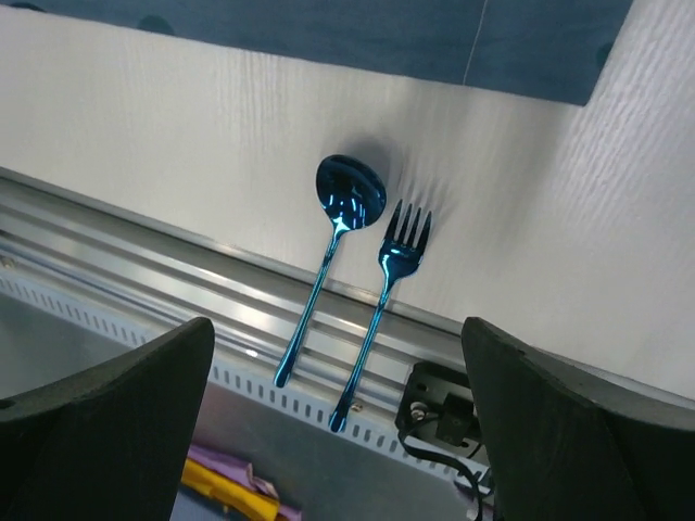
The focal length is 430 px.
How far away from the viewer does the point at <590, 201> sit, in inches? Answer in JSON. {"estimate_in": 7.5}
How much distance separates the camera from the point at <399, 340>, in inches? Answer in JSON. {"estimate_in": 10.9}
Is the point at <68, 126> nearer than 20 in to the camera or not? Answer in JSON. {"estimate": true}
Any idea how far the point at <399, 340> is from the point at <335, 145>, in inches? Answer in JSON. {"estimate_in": 5.1}
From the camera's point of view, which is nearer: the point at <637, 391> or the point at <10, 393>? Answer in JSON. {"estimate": "point at <637, 391>"}
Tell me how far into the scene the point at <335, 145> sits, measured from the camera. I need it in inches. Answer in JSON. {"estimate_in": 8.7}
